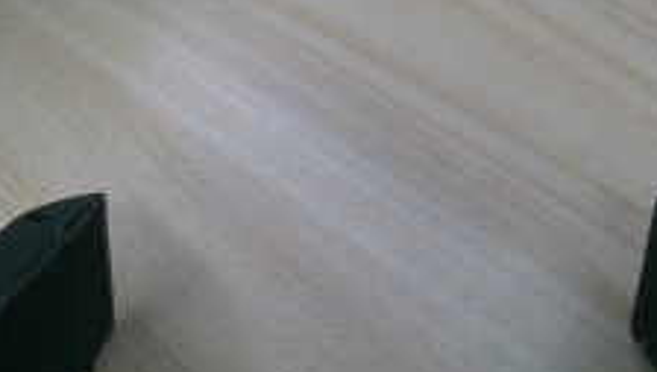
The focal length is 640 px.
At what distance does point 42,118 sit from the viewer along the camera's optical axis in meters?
0.120

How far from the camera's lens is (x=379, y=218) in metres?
0.111

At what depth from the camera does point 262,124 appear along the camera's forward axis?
12.0 cm

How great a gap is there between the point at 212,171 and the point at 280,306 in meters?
0.028

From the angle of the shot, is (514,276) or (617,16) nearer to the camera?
(514,276)

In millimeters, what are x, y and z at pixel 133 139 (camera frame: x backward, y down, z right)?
(-118, -9, -36)

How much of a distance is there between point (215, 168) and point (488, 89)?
0.054 meters

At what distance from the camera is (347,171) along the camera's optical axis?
11.5cm

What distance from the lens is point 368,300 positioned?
10.4 cm

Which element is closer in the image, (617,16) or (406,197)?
(406,197)

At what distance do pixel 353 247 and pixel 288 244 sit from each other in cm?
1.1

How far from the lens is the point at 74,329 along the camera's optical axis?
0.075 m

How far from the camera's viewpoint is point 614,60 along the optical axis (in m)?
0.128

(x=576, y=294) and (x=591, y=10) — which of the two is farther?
(x=591, y=10)

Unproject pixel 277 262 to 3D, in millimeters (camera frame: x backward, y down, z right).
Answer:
(-107, 13, -9)

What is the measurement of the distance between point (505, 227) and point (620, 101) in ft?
0.120

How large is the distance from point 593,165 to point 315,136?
0.167 ft

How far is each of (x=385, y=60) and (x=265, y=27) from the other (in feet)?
0.085

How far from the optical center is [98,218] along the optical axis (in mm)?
81

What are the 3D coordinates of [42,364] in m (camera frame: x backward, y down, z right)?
(-0.067, 0.019, -0.031)

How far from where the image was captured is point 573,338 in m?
0.102
